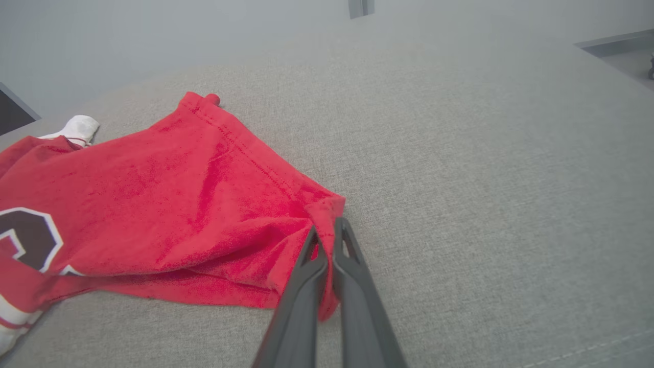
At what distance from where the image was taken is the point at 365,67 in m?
0.252

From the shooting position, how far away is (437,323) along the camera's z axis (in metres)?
0.119

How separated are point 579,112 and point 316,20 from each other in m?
0.644

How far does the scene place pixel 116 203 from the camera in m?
0.171

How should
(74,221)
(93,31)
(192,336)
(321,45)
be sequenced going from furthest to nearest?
(93,31), (321,45), (74,221), (192,336)

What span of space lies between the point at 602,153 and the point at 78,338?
13.70 inches

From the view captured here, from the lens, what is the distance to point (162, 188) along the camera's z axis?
0.586 feet

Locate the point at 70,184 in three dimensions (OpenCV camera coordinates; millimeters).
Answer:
(-180, -15, 171)

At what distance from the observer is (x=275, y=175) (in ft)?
0.567

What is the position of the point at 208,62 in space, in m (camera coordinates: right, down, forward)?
(-0.167, -0.203, 0.351)

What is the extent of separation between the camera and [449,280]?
5.09 inches

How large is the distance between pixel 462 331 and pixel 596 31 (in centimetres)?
116.4

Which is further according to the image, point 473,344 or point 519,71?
point 519,71

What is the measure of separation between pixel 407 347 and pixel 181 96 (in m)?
0.328

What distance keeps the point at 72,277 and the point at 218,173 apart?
116 mm

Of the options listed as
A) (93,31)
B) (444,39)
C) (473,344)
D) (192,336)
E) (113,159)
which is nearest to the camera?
(473,344)

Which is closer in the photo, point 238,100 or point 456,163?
point 456,163

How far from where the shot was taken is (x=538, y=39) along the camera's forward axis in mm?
246

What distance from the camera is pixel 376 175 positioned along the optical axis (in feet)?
0.559

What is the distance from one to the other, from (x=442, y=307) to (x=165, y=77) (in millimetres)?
426

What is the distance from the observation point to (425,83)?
8.70 inches

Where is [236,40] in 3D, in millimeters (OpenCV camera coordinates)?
(-235, -431, 647)

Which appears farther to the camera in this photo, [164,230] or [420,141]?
[420,141]
